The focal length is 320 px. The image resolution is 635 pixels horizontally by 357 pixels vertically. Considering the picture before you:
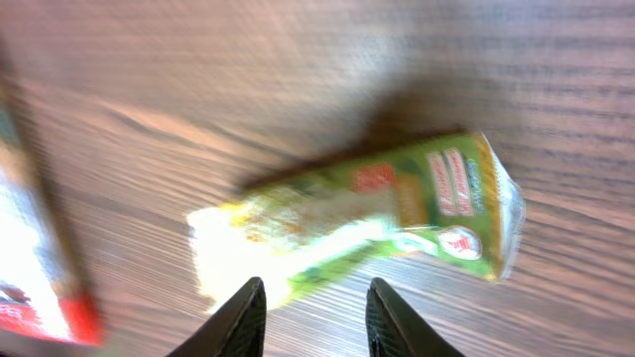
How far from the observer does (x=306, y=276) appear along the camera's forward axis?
0.143m

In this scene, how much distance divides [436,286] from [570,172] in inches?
3.31

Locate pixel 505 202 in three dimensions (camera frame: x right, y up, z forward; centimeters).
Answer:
(7.3, -1.0, 12.3)

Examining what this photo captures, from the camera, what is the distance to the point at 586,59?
0.116m

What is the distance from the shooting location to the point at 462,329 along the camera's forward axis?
18.0cm

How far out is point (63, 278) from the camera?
251 millimetres

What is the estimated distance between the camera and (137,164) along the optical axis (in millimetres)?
200

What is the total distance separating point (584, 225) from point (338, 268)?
4.28 inches

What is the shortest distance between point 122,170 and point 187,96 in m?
0.077

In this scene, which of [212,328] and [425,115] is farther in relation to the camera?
[425,115]

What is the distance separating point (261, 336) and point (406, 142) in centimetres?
10.0

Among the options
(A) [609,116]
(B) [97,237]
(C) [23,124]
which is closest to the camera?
(A) [609,116]

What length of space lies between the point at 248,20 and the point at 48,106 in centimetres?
15.4

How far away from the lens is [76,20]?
6.73 inches

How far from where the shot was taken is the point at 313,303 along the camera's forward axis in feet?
0.676

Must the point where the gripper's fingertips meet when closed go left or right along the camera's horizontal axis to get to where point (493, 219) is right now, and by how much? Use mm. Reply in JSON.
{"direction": "right", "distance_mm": 68}

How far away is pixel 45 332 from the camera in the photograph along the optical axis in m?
0.264

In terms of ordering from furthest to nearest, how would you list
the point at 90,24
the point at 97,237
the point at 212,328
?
the point at 97,237 → the point at 90,24 → the point at 212,328

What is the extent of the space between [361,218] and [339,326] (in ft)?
0.361

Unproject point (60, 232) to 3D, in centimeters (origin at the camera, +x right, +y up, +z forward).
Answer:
(-19.4, -4.2, 24.3)

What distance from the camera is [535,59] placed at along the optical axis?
120 mm

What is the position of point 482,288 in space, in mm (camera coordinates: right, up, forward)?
(87, -58, 166)

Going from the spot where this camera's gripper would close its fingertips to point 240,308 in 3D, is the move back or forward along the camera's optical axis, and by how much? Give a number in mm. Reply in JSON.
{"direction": "back", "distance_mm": 22}

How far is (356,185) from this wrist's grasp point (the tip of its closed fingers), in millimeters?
54

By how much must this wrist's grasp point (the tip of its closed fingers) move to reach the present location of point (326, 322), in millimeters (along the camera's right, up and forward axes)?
(8, -60, 114)

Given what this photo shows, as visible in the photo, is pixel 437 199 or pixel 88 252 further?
pixel 88 252

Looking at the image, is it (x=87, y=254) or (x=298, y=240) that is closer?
(x=298, y=240)
